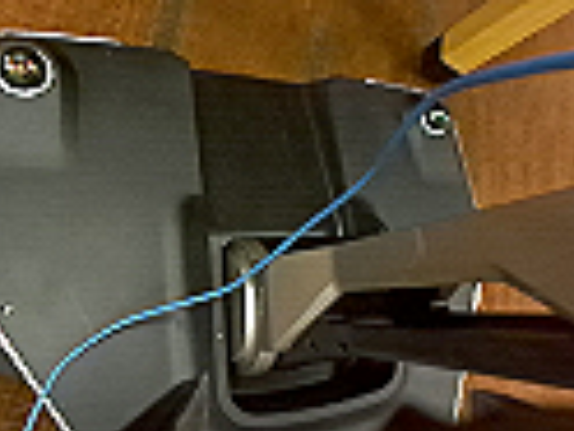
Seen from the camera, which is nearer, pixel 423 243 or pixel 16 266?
pixel 423 243

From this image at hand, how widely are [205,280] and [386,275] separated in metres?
0.195

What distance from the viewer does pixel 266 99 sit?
575 millimetres

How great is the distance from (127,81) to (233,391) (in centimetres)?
35.1

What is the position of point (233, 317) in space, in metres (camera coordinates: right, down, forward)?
(-0.047, 0.090, 0.369)

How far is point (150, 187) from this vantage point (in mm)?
423

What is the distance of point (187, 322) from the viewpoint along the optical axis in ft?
1.252

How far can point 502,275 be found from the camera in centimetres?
18.0

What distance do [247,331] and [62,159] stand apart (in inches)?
9.62

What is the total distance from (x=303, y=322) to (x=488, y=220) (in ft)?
0.539

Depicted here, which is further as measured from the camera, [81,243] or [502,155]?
[502,155]

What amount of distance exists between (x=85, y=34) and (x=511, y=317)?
0.758 metres

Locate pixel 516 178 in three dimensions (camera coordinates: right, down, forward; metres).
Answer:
(0.595, -0.096, 1.122)

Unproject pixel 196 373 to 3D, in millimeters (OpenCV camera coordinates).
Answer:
(-82, 142, 374)

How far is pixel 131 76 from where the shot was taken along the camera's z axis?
45.4cm

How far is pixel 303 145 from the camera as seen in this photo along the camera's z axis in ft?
1.862

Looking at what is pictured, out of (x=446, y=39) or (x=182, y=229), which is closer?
(x=182, y=229)

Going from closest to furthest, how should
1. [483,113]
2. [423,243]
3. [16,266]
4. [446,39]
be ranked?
[423,243]
[16,266]
[446,39]
[483,113]

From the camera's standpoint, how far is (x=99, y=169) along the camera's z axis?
0.410 m

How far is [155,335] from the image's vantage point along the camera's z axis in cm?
37.4

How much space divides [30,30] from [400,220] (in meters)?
0.658

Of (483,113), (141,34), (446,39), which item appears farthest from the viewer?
(483,113)

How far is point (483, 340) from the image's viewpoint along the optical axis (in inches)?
7.71
